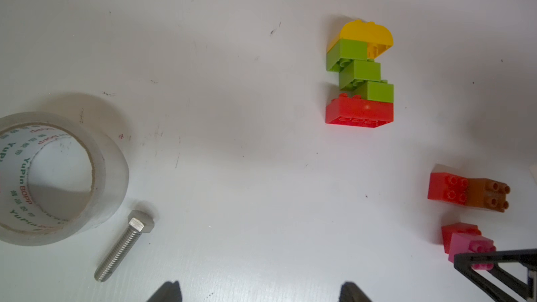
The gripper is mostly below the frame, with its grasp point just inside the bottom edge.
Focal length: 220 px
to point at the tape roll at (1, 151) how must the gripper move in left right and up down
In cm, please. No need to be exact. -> 20 left, 2 up
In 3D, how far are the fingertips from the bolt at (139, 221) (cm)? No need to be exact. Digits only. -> 15
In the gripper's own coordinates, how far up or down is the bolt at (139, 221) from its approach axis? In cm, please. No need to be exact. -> 4 down
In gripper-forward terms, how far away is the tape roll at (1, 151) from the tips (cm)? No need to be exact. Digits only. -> 10
